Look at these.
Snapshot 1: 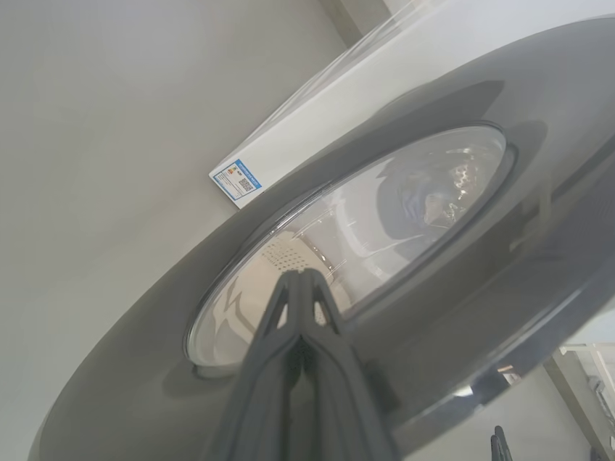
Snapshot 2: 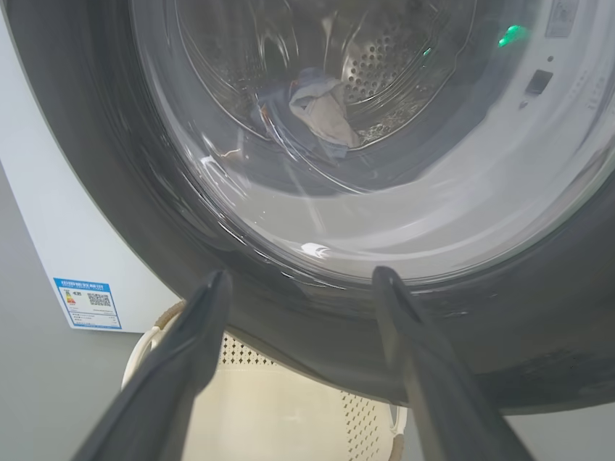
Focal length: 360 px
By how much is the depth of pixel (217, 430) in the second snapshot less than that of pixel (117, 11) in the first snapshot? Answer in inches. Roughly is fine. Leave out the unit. 7
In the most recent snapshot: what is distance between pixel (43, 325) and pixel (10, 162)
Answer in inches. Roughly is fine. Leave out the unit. 12
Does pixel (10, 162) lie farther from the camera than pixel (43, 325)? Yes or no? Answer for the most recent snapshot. No.
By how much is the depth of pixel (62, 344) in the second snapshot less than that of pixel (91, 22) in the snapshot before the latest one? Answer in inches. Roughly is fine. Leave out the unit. 5
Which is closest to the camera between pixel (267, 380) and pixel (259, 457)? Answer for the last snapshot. pixel (259, 457)
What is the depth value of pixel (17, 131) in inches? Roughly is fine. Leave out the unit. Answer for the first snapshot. 21
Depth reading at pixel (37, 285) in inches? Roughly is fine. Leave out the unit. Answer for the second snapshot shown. 22
